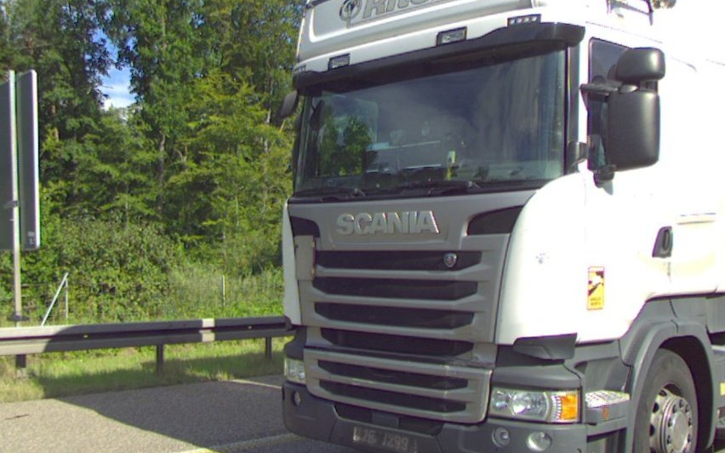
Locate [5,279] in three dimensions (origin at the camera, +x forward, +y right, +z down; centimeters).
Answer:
(2005, -890, 126)

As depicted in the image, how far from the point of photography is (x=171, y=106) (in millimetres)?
60024

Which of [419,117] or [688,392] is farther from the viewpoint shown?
[419,117]

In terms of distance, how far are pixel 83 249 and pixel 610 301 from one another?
16.3 metres

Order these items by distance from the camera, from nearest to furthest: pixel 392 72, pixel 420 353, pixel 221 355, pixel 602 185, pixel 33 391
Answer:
pixel 602 185 < pixel 420 353 < pixel 392 72 < pixel 33 391 < pixel 221 355

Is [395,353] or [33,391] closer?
[395,353]

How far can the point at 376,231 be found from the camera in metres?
5.57

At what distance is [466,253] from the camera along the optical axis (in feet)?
17.1

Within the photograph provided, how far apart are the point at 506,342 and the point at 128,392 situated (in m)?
5.57

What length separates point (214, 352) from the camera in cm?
1415

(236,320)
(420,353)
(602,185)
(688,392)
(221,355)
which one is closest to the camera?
(602,185)

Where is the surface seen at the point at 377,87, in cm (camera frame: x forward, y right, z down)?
(707, 10, -109)

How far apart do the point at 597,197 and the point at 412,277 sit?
118 cm

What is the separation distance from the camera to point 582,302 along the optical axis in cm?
496

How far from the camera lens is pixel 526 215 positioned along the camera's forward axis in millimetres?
4851

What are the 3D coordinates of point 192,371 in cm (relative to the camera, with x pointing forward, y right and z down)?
(1113, -228, 188)

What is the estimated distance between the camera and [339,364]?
5781 mm

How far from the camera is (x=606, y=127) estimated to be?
5.19m

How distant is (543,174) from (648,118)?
61cm

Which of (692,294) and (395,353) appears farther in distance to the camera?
(692,294)

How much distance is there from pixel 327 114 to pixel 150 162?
5465 centimetres

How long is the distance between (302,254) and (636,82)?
240 centimetres

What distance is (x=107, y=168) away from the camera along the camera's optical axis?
58.5 metres
